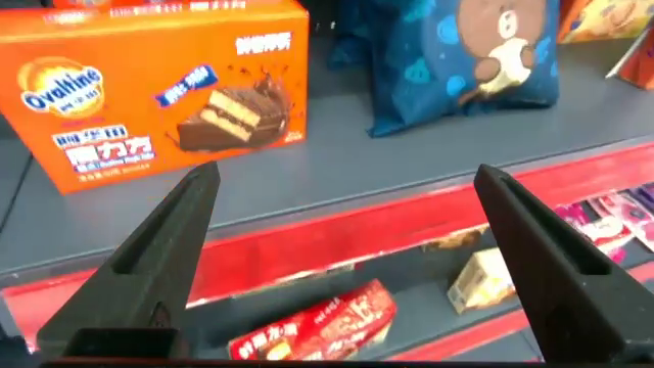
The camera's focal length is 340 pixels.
Need the closer of the orange box at (x=153, y=92) and the spot at (x=378, y=138) to the camera. Tell me briefly.
The orange box at (x=153, y=92) is nearer.

Between the spot at (x=505, y=240) and the spot at (x=271, y=72), how much farther out is the latter, in m? Tell me briefly.
Around 0.123 m deeper.

Give me the range from the camera to the spot at (x=220, y=90). [m] Tell me briefly.
It's about 0.222 m away.

Where along the depth axis is the spot at (x=364, y=272), counting from the camera, in m? Tell me briefly.
Depth: 0.665 m.

whats closer to the camera the spot at (x=470, y=281) or the spot at (x=578, y=123)
Tell me briefly.
The nearer one is the spot at (x=578, y=123).

I want to know how far the spot at (x=505, y=240) is from the orange box at (x=153, y=92). [m] Tell me briefly.
Just about 0.207 m.

